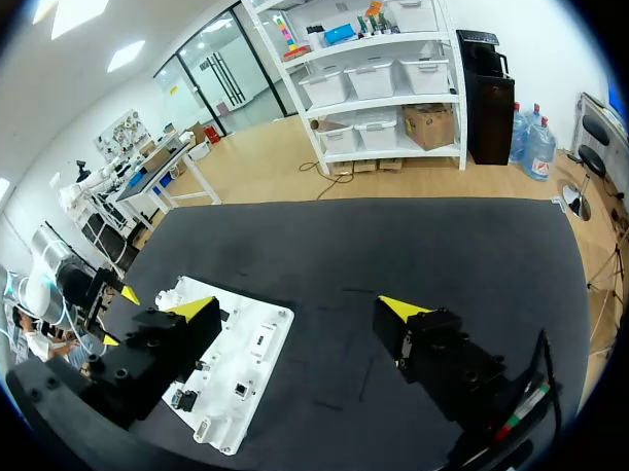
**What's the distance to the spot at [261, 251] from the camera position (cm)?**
approx. 39.5 cm

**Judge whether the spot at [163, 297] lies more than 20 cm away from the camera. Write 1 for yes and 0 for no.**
1

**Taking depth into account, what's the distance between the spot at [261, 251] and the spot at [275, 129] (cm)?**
approx. 289.3 cm

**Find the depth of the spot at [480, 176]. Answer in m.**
approx. 1.118 m

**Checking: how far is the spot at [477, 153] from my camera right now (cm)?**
approx. 116.7 cm

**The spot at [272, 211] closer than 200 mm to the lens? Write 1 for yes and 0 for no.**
0

